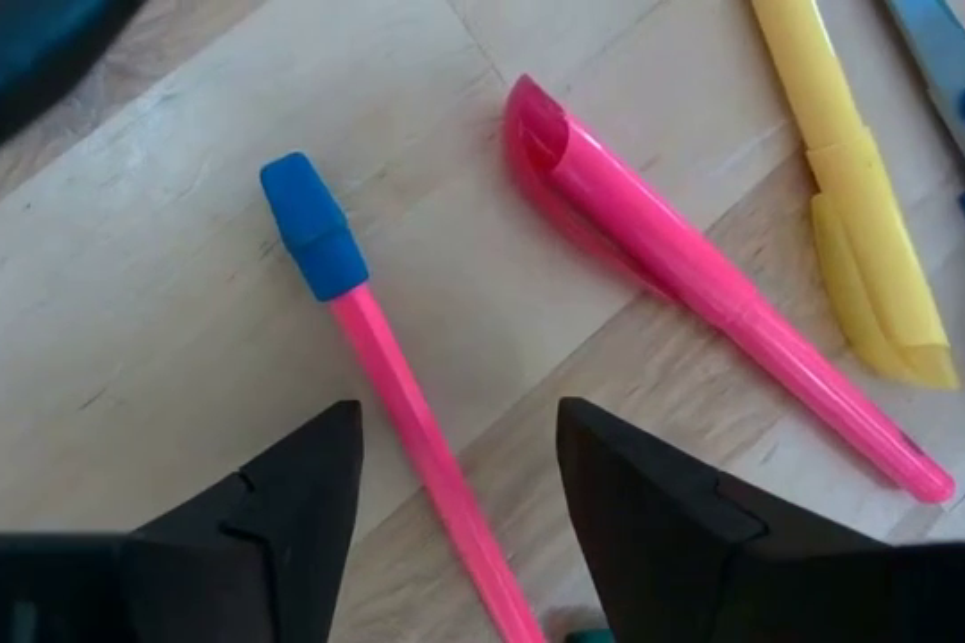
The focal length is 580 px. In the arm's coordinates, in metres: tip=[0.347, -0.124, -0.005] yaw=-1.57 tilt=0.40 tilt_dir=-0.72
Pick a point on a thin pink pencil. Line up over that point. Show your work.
Thin pink pencil: at (406, 402)
Spot straight below the gripper: (456, 424)
Error right in the picture ≈ -0.011 m
Error up in the picture ≈ 0.006 m
Picture right, in the arm's axes = (cos(yaw), sin(yaw)) = (cos(-1.57), sin(-1.57)) = (0.001, -1.000)
Picture up, in the arm's axes = (-sin(yaw), cos(yaw)) = (1.000, 0.001)
Move = error right × picture right + error up × picture up = -0.011 × (0.001, -1.000) + 0.006 × (1.000, 0.001) = (0.006, 0.011) m
New position = tip + move = (0.347, -0.124) + (0.006, 0.011) = (0.353, -0.113) m
Distance to move = √(0.006² + 0.011²) = 0.013 m
Lined up already (within 0.02 m)? 0.013 < 0.02, so yes
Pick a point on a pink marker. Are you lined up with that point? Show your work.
Pink marker: at (710, 295)
Spot straight below the gripper: (456, 424)
Error right in the picture ≈ 0.050 m
Error up in the picture ≈ 0.025 m
Picture right, in the arm's axes = (cos(yaw), sin(yaw)) = (cos(-1.57), sin(-1.57)) = (0.001, -1.000)
Picture up, in the arm's axes = (-sin(yaw), cos(yaw)) = (1.000, 0.001)
Move = error right × picture right + error up × picture up = 0.050 × (0.001, -1.000) + 0.025 × (1.000, 0.001) = (0.025, -0.050) m
New position = tip + move = (0.347, -0.124) + (0.025, -0.050) = (0.372, -0.174) m
Distance to move = √(0.025² + (-0.050)²) = 0.056 m
Lined up (within 0.02 m)? 0.056 ≥ 0.02, so no
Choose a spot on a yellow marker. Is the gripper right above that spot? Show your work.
Yellow marker: at (853, 199)
Spot straight below the gripper: (456, 424)
Error right in the picture ≈ 0.084 m
Error up in the picture ≈ 0.046 m
Picture right, in the arm's axes = (cos(yaw), sin(yaw)) = (cos(-1.57), sin(-1.57)) = (0.001, -1.000)
Picture up, in the arm's axes = (-sin(yaw), cos(yaw)) = (1.000, 0.001)
Move = error right × picture right + error up × picture up = 0.084 × (0.001, -1.000) + 0.046 × (1.000, 0.001) = (0.046, -0.084) m
New position = tip + move = (0.347, -0.124) + (0.046, -0.084) = (0.393, -0.208) m
Distance to move = √(0.046² + (-0.084)²) = 0.096 m
Lined up (within 0.02 m)? 0.096 ≥ 0.02, so no
